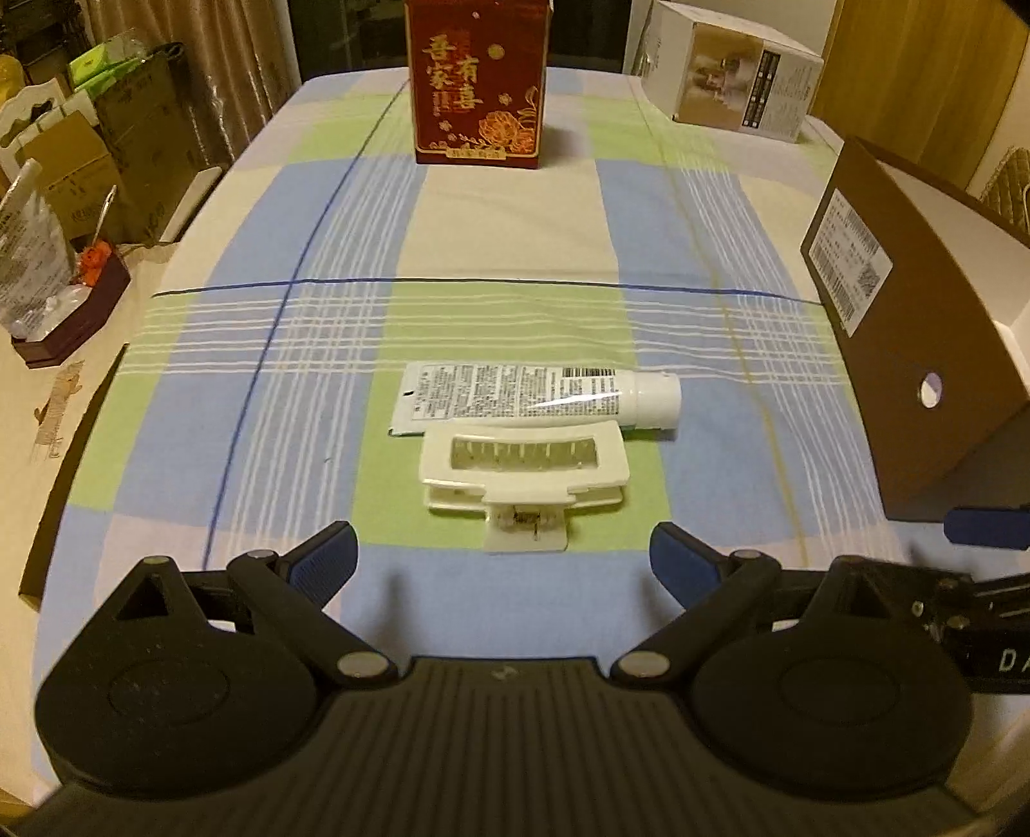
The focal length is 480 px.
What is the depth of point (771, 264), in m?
0.327
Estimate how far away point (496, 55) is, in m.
0.292
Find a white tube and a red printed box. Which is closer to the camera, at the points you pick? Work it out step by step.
White tube: pixel (538, 400), depth ~ 22.8 cm
Red printed box: pixel (480, 84), depth ~ 31.5 cm
Comparison: 22.8 < 31.5
Closer: white tube
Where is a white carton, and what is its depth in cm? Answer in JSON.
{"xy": [734, 78], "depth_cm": 40.6}
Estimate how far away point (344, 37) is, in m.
1.536
